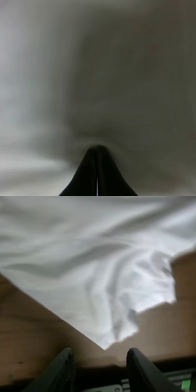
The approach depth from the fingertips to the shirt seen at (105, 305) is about 14.2 cm.
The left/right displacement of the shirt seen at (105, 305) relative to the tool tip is 0.7 cm right.
